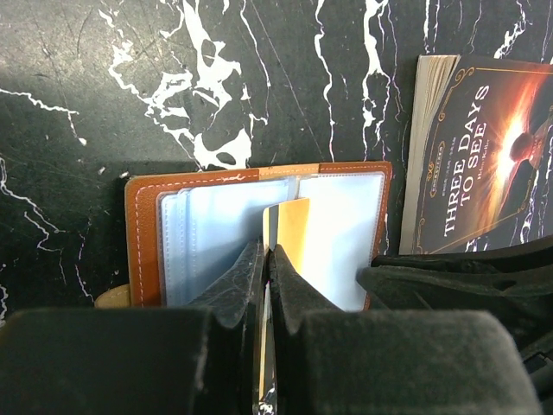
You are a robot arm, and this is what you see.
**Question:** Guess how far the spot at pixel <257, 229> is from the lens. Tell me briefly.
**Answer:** Around 15.7 cm.

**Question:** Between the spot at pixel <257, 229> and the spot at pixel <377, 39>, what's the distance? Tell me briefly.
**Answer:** ~12.4 cm

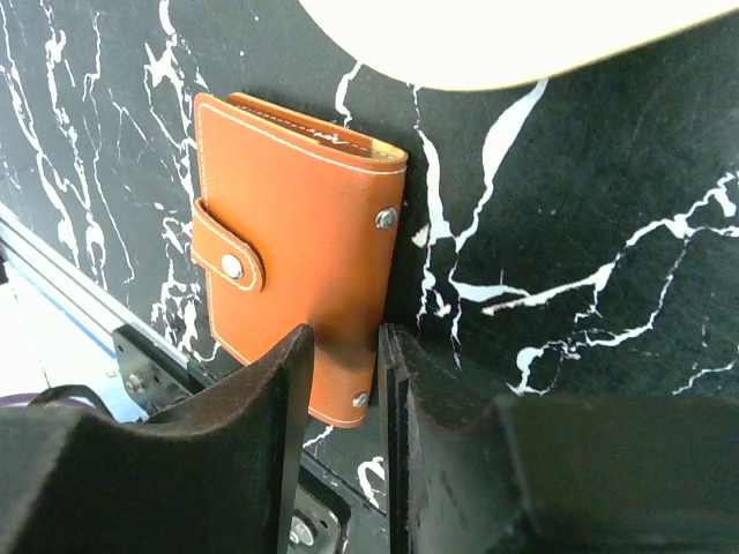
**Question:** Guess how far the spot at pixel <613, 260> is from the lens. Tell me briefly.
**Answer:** Around 10.2 cm.

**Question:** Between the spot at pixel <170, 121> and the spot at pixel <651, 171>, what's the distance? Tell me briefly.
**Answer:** ~16.6 cm

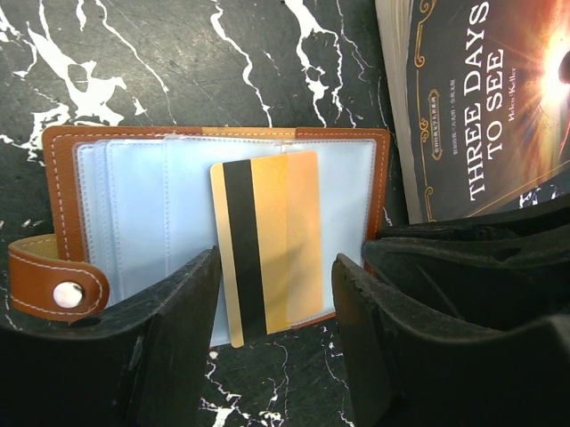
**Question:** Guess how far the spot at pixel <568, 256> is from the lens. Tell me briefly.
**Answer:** Around 10.4 cm.

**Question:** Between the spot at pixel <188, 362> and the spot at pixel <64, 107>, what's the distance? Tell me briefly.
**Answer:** ~10.1 cm

